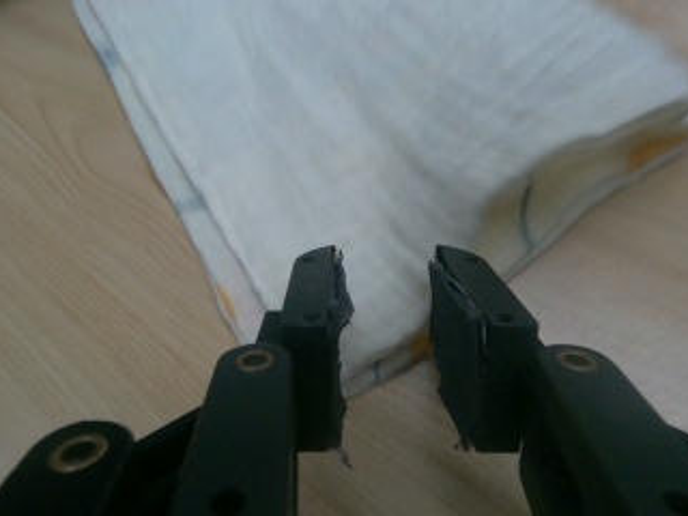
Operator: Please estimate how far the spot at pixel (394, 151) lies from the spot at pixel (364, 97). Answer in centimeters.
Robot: 3.1cm
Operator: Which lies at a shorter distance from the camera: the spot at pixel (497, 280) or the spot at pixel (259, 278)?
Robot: the spot at pixel (497, 280)
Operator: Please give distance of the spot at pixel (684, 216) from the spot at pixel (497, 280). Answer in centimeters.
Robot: 7.6cm
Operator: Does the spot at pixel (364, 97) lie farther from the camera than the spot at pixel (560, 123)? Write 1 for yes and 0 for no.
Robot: 1
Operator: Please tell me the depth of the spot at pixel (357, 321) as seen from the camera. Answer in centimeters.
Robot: 10.9cm
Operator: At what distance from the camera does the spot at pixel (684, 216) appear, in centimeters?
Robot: 12.3cm
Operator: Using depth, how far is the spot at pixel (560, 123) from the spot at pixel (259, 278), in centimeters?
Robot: 9.2cm
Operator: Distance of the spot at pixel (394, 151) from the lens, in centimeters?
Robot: 14.0cm
